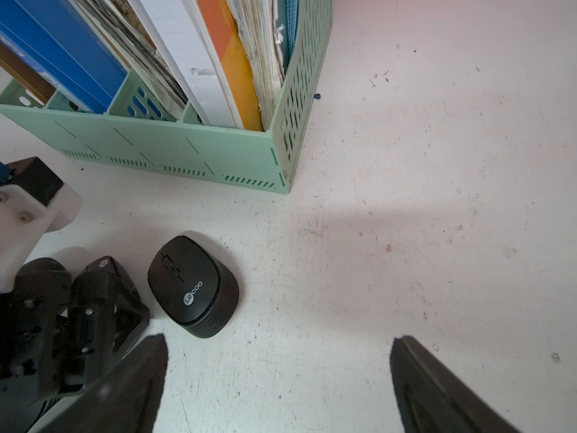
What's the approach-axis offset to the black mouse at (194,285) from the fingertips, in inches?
4.0 inches
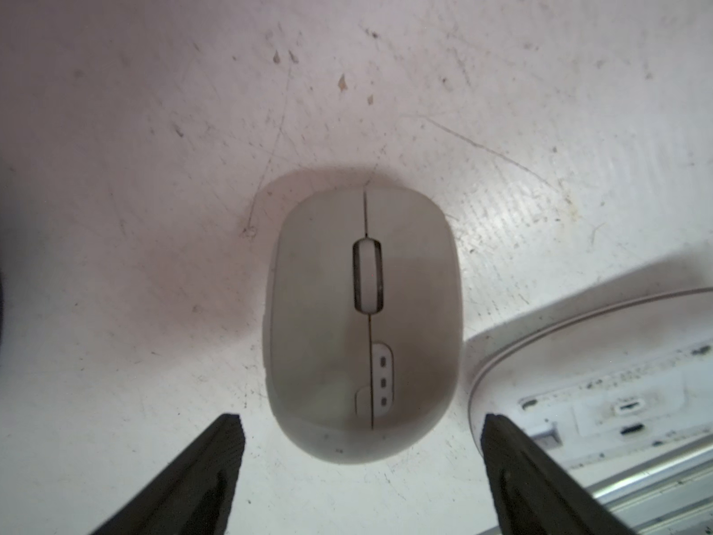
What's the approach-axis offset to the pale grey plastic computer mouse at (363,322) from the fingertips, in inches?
0.2 inches
